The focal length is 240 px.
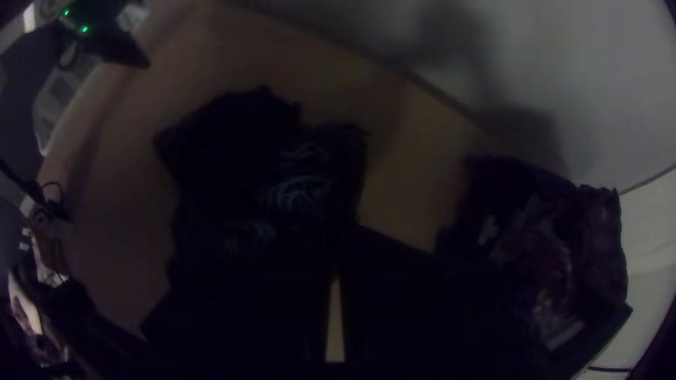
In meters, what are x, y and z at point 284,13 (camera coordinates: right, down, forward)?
(-0.159, -0.432, 0.596)

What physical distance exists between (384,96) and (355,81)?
0.196 feet

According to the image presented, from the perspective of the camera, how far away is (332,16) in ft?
1.781

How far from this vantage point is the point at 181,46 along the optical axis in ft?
1.389

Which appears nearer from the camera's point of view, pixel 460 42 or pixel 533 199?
pixel 533 199

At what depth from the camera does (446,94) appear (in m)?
0.570

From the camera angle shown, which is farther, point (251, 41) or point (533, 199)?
point (251, 41)

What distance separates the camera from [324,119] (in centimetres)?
39.9

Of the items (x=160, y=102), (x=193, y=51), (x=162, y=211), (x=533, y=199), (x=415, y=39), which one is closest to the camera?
(x=533, y=199)

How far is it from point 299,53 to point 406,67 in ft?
0.934

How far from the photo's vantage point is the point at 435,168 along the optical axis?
0.394 m

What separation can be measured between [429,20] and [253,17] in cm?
39.9

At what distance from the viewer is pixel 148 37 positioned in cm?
42.7

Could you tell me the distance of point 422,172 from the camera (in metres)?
0.388

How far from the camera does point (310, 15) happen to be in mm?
570

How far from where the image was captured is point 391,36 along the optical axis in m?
0.513

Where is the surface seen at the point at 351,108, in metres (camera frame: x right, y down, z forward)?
(0.021, -0.091, 0.412)

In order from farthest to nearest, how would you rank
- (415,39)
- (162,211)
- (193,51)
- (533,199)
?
(415,39)
(193,51)
(162,211)
(533,199)

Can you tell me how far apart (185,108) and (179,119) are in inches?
0.96

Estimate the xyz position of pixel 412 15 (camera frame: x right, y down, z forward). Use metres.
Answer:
(0.159, -0.313, 0.434)

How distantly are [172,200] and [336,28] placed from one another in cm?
55.2

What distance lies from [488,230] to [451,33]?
396mm

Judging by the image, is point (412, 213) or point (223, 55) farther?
point (223, 55)
